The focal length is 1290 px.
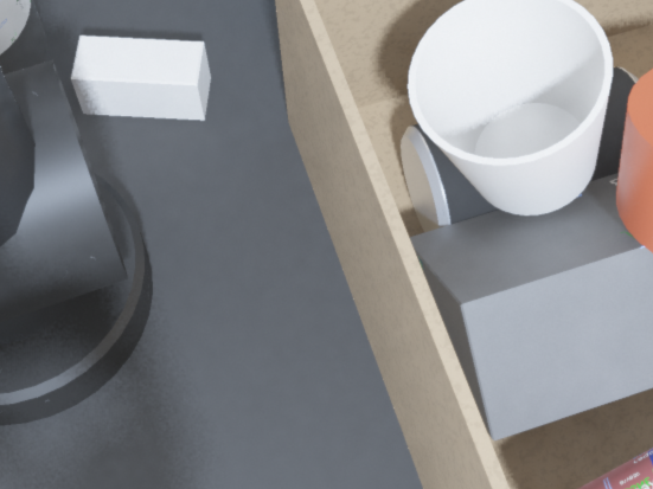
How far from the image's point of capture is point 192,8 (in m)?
0.758

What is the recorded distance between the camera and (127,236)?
64.9 centimetres

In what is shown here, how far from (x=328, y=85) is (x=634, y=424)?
0.767ft

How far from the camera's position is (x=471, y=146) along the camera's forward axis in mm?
617

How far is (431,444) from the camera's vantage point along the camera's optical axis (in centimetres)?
55.1

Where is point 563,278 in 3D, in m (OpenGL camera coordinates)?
(0.100, -0.015, -0.541)

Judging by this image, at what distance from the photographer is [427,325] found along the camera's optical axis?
47.6 centimetres

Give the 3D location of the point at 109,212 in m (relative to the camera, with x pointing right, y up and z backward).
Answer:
(-0.109, 0.016, -0.656)

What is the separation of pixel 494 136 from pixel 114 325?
205 millimetres

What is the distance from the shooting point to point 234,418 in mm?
640

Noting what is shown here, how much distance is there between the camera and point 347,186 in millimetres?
569

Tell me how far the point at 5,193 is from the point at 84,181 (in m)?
0.039

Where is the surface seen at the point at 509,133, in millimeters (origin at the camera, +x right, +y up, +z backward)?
(88, 54, -620)

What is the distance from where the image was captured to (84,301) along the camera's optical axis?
63.4cm

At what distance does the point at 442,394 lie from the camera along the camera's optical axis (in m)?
0.488
